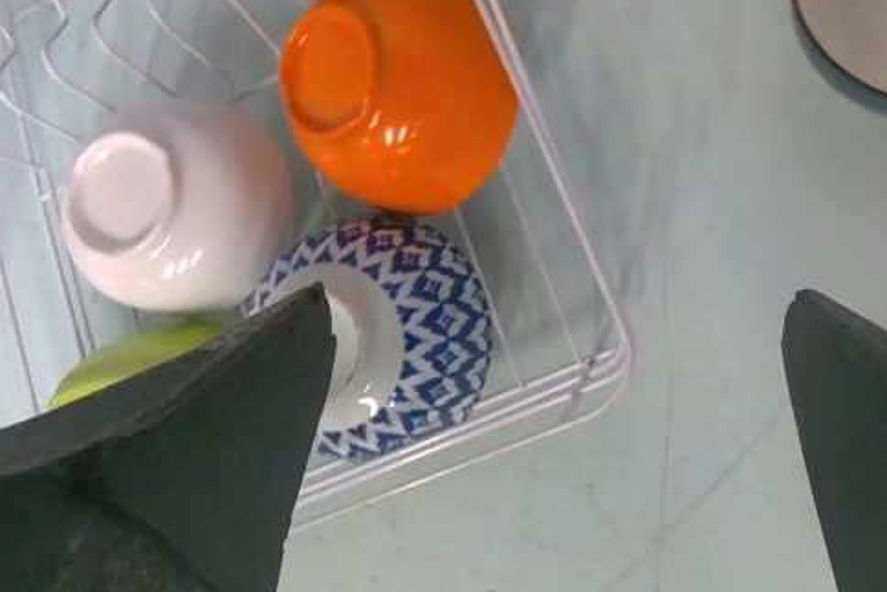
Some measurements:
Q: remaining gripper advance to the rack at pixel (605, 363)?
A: 9.7 cm.
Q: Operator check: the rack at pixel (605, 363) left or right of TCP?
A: Right.
